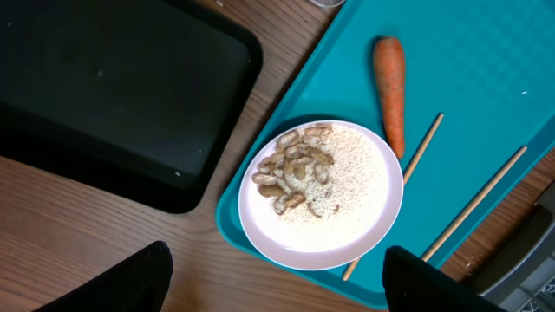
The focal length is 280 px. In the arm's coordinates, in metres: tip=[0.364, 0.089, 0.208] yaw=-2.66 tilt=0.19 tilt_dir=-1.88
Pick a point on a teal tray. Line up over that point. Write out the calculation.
Teal tray: pixel (479, 43)
Going straight down, the gripper lands at: (250, 123)
Error right in the picture ≈ 0.239 m
Error up in the picture ≈ 0.082 m
Picture right, in the arm's axes = (cos(yaw), sin(yaw)) = (cos(-2.66), sin(-2.66)) = (-0.886, -0.463)
Picture up, in the arm's axes = (-sin(yaw), cos(yaw)) = (0.463, -0.886)
Move = error right × picture right + error up × picture up = 0.239 × (-0.886, -0.463) + 0.082 × (0.463, -0.886) = (-0.174, -0.183) m
New position = tip + move = (0.364, 0.089) + (-0.174, -0.183) = (0.190, -0.094) m
Length of the move = √((-0.174)² + (-0.183)²) = 0.253 m
Already lined up (within 0.02 m)? 0.253 ≥ 0.02, so no
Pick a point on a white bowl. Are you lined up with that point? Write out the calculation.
White bowl: pixel (296, 259)
Going straight down, the gripper lands at: (250, 123)
Error right in the picture ≈ 0.050 m
Error up in the picture ≈ -0.165 m
Picture right, in the arm's axes = (cos(yaw), sin(yaw)) = (cos(-2.66), sin(-2.66)) = (-0.886, -0.463)
Picture up, in the arm's axes = (-sin(yaw), cos(yaw)) = (0.463, -0.886)
Move = error right × picture right + error up × picture up = 0.050 × (-0.886, -0.463) + (-0.165) × (0.463, -0.886) = (-0.121, 0.123) m
New position = tip + move = (0.364, 0.089) + (-0.121, 0.123) = (0.243, 0.212) m
Length of the move = √((-0.121)² + 0.123²) = 0.173 m
Lined up (within 0.02 m)? 0.173 ≥ 0.02, so no
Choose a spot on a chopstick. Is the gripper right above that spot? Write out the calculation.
Chopstick: pixel (425, 143)
Going straight down, the gripper lands at: (250, 123)
Error right in the picture ≈ 0.197 m
Error up in the picture ≈ -0.024 m
Picture right, in the arm's axes = (cos(yaw), sin(yaw)) = (cos(-2.66), sin(-2.66)) = (-0.886, -0.463)
Picture up, in the arm's axes = (-sin(yaw), cos(yaw)) = (0.463, -0.886)
Move = error right × picture right + error up × picture up = 0.197 × (-0.886, -0.463) + (-0.024) × (0.463, -0.886) = (-0.186, -0.070) m
New position = tip + move = (0.364, 0.089) + (-0.186, -0.070) = (0.178, 0.019) m
Length of the move = √((-0.186)² + (-0.070)²) = 0.199 m
Lined up (within 0.02 m)? 0.199 ≥ 0.02, so no
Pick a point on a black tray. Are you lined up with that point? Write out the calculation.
Black tray: pixel (130, 73)
Going straight down, the gripper lands at: (250, 123)
Error right in the picture ≈ -0.112 m
Error up in the picture ≈ 0.051 m
Picture right, in the arm's axes = (cos(yaw), sin(yaw)) = (cos(-2.66), sin(-2.66)) = (-0.886, -0.463)
Picture up, in the arm's axes = (-sin(yaw), cos(yaw)) = (0.463, -0.886)
Move = error right × picture right + error up × picture up = -0.112 × (-0.886, -0.463) + 0.051 × (0.463, -0.886) = (0.123, 0.007) m
New position = tip + move = (0.364, 0.089) + (0.123, 0.007) = (0.487, 0.096) m
Length of the move = √(0.123² + 0.007²) = 0.123 m
Lined up (within 0.02 m)? 0.123 ≥ 0.02, so no
